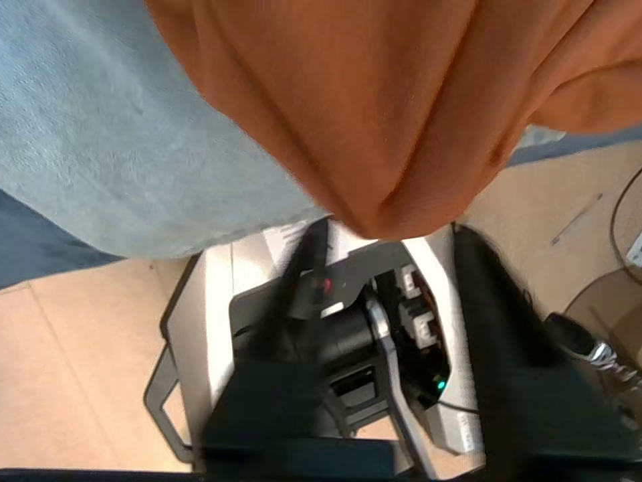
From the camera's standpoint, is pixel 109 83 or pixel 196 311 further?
pixel 196 311

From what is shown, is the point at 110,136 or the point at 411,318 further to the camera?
the point at 411,318

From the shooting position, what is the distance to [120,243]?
247 mm

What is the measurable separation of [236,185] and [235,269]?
37.8cm

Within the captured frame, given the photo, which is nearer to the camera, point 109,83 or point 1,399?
point 109,83

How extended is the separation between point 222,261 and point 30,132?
1.333 ft

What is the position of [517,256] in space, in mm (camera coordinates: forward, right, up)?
(1009, 474, -38)

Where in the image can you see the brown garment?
(383, 134)

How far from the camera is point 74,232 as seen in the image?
0.753 feet

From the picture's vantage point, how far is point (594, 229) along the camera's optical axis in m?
1.032

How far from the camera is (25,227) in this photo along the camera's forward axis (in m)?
0.229

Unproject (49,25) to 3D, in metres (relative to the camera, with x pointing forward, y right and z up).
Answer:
(0.180, -0.106, 0.085)

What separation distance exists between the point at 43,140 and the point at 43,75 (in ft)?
0.089

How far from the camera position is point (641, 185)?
102.3 cm

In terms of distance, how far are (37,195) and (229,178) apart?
0.086 meters

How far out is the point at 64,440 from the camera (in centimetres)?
91.2

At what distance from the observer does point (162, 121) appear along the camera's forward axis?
209 mm

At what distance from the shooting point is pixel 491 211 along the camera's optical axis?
0.959m
